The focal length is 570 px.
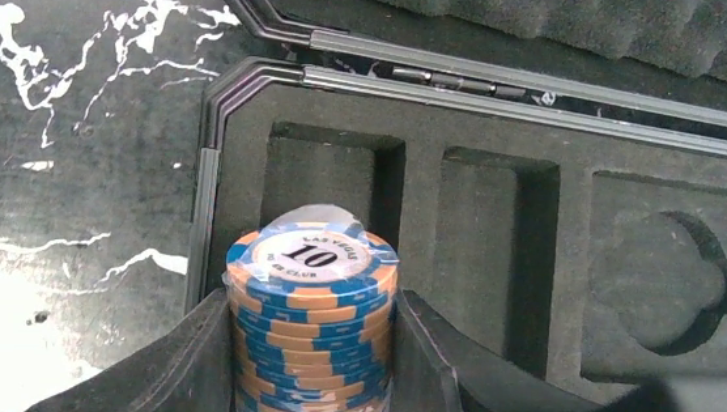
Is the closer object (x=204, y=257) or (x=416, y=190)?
(x=204, y=257)

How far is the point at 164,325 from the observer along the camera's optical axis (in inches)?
7.53

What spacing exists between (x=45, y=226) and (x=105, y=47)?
0.064 metres

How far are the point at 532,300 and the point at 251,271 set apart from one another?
0.347 feet

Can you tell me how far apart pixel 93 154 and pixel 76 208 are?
0.062 ft

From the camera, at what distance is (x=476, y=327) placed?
0.191 meters

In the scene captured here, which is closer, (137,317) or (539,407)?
(539,407)

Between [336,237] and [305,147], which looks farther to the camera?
[305,147]

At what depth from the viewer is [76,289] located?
7.20 inches

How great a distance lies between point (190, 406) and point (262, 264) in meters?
0.040

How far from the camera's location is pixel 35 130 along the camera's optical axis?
181mm

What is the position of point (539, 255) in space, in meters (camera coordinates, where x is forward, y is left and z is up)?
(0.188, -0.057, -0.016)

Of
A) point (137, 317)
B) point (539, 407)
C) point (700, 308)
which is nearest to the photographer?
point (539, 407)

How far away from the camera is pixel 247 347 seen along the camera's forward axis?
0.123 m

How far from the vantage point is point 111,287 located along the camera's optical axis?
0.186 meters

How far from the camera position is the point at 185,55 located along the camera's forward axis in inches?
7.78

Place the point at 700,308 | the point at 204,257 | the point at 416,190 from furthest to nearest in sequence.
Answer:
the point at 700,308 → the point at 416,190 → the point at 204,257

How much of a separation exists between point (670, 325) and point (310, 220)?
5.93 inches

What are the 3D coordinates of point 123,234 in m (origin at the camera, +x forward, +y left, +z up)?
(0.188, 0.082, -0.010)

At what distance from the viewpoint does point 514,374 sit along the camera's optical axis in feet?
0.291

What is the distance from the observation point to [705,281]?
0.220m

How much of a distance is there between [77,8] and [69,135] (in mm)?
43

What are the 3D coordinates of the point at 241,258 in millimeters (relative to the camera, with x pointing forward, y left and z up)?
(126, 28, -12)
